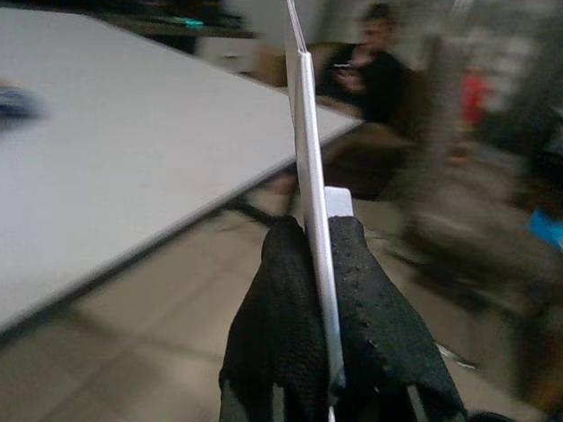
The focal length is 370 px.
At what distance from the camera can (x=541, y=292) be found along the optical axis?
2.982 feet

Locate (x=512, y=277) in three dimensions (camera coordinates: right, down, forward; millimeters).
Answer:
(613, 178, 942)

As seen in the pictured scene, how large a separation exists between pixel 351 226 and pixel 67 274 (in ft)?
0.852

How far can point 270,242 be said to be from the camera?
7.9cm

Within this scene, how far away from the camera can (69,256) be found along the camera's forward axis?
0.280 metres

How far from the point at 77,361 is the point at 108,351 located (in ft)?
0.230

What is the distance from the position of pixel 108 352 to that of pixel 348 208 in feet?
3.227

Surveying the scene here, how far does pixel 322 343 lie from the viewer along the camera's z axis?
0.058 meters

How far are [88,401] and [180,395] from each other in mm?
206

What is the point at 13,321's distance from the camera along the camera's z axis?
0.757 feet

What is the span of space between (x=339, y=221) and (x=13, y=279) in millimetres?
269

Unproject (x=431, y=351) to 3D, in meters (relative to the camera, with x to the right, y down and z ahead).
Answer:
(0.025, 0.023, 0.059)

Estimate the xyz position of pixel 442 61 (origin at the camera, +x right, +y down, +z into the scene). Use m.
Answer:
(0.431, -0.401, 0.950)

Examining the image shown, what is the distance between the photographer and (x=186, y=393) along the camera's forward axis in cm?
85.9

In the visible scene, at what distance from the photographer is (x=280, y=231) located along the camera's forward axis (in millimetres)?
82

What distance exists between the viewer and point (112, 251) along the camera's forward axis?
0.965 ft

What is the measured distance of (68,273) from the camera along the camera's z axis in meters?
0.268

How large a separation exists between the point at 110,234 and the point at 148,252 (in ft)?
0.118
